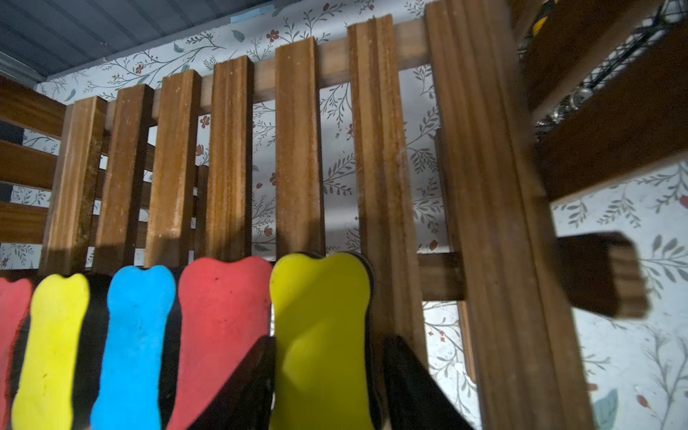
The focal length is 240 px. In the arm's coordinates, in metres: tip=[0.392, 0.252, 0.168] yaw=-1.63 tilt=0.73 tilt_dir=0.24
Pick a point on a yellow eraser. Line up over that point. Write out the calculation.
Yellow eraser: at (320, 294)
Spot straight below the gripper: (334, 348)
Gap right in the picture: about -0.003 m
Gap up in the picture: about 0.020 m
Picture right, in the arm's axes = (cos(yaw), sin(yaw)) = (cos(-1.63), sin(-1.63)) = (-0.059, -0.998)
Picture up, in the arm's axes = (-sin(yaw), cos(yaw)) = (0.998, -0.059)
Move = gap right * picture right + gap up * picture up = -0.003 * (-0.059, -0.998) + 0.020 * (0.998, -0.059) = (0.020, 0.002) m
New position = tip + move = (0.392, 0.252) + (0.020, 0.002) = (0.412, 0.254) m
Length of the move = sqrt(0.020^2 + 0.002^2) = 0.02010 m
Lined up before the move (within 0.02 m)? 0.02010 >= 0.02, so no
